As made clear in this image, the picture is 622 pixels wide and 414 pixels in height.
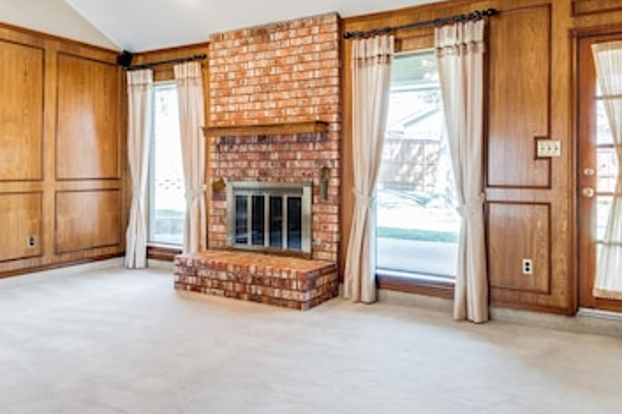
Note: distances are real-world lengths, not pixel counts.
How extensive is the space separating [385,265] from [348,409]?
8.00ft

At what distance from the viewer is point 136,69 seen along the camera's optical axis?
6385 mm

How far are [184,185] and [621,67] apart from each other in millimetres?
4522

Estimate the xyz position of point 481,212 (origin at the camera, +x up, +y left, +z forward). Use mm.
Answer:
(-37, -1404, 4388)

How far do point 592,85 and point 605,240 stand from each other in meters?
1.19

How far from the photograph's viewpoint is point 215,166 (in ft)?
19.1

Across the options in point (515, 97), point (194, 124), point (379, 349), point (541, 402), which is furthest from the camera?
point (194, 124)

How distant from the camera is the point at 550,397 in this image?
292 cm

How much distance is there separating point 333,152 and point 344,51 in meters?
0.98

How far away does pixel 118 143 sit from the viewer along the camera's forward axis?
651 centimetres

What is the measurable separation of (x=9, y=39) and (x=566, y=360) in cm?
575

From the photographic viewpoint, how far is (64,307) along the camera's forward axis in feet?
15.1

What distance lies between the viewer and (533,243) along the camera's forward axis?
168 inches

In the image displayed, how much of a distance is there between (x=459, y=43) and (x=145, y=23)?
11.6 feet

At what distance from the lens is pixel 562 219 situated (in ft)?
13.7

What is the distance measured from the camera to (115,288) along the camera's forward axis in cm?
536

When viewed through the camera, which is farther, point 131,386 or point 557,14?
point 557,14

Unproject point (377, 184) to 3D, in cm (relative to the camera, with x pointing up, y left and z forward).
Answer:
(22, -61, 489)

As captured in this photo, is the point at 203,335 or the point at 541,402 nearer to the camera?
the point at 541,402

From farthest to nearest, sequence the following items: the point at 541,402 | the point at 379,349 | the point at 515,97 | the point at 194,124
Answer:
the point at 194,124
the point at 515,97
the point at 379,349
the point at 541,402

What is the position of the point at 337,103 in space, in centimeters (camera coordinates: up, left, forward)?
(101, -25, 503)

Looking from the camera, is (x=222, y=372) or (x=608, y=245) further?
(x=608, y=245)

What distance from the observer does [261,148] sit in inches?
218
